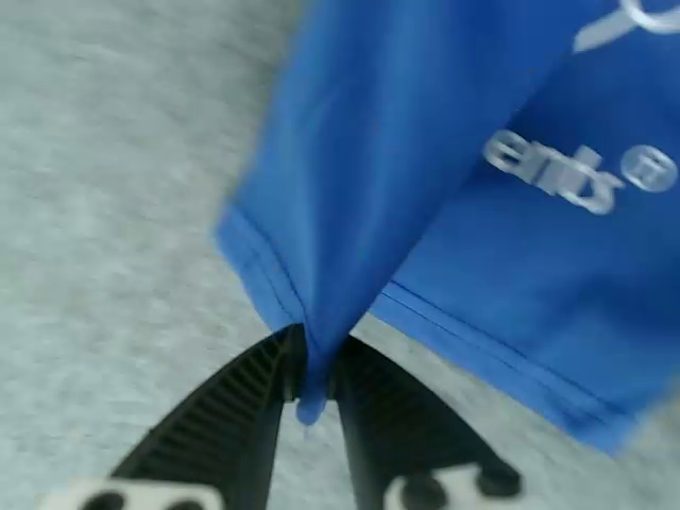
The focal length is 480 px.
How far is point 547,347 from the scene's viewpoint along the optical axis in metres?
0.176

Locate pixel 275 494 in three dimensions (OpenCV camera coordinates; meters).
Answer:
(-0.032, 0.122, 0.246)

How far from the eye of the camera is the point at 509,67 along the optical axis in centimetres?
14.6

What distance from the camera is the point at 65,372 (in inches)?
10.51

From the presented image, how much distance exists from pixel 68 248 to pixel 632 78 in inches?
10.05

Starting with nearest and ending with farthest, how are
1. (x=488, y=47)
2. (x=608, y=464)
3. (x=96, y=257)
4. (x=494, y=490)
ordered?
1. (x=494, y=490)
2. (x=488, y=47)
3. (x=608, y=464)
4. (x=96, y=257)

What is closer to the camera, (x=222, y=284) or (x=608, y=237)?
(x=608, y=237)

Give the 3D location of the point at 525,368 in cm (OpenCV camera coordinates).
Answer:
(7.1, 4.2, 18.2)

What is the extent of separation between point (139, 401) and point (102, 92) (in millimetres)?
157

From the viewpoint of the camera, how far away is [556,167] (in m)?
0.157

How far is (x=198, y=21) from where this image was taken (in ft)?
0.671

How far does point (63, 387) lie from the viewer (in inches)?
10.63

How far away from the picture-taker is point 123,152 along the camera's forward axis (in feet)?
0.747

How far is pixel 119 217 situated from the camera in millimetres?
236

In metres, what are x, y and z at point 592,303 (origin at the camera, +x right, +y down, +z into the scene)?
(0.087, 0.016, 0.164)

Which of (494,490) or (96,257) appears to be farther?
(96,257)

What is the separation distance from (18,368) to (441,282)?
0.250 meters

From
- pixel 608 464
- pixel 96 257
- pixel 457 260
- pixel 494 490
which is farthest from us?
pixel 96 257

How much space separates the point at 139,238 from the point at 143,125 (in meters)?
0.054

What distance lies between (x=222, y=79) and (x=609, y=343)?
0.600ft

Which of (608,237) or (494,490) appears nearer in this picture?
(494,490)

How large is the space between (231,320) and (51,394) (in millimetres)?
129

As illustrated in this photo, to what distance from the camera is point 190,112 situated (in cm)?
21.4
